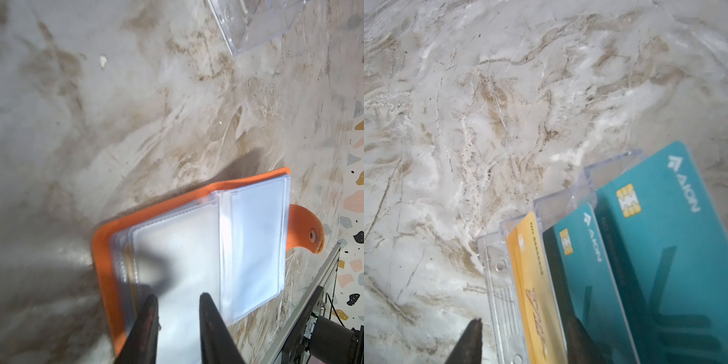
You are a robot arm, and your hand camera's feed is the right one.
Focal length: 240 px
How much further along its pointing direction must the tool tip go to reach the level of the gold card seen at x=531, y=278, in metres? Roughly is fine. 0.04 metres
